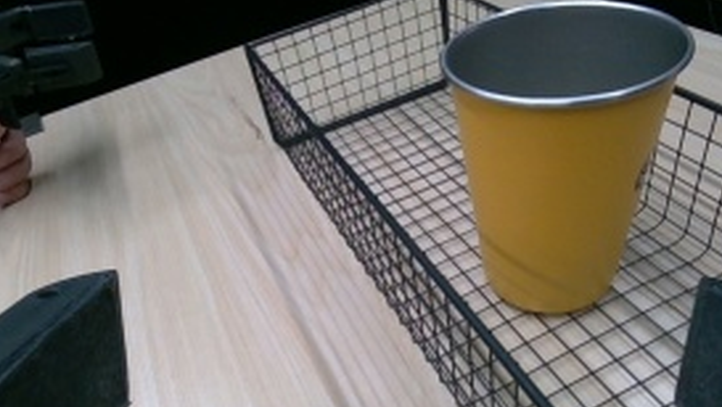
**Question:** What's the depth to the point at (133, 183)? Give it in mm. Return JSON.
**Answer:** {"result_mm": 422}

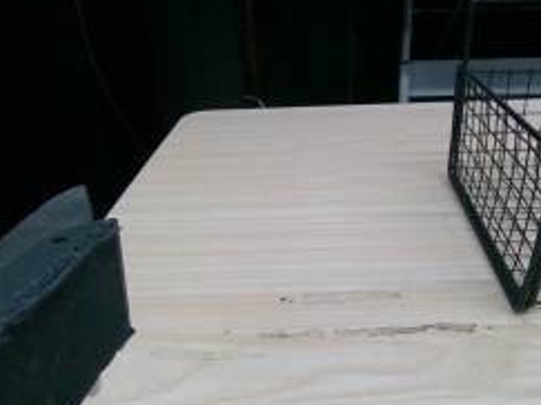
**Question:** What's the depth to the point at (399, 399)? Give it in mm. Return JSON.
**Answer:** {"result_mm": 176}

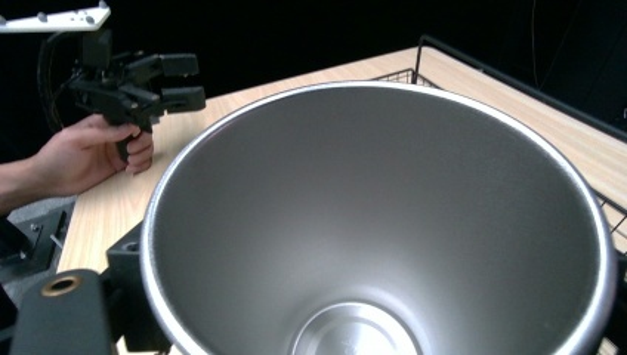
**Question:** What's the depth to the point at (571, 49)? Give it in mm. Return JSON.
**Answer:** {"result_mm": 1351}

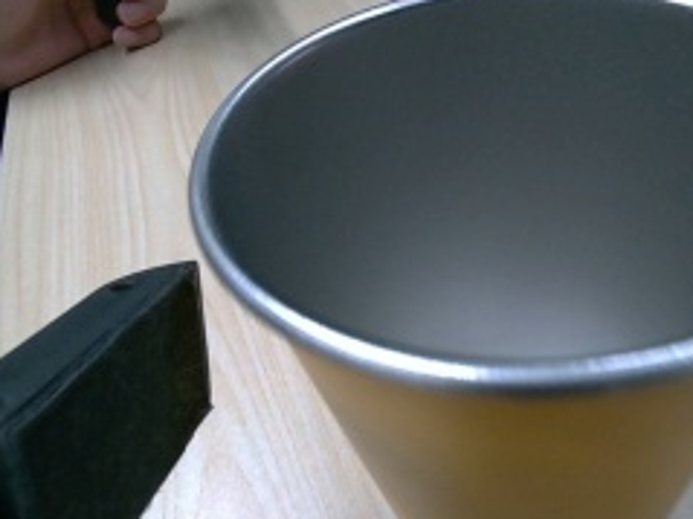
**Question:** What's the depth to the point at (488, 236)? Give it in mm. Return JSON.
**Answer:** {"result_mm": 135}

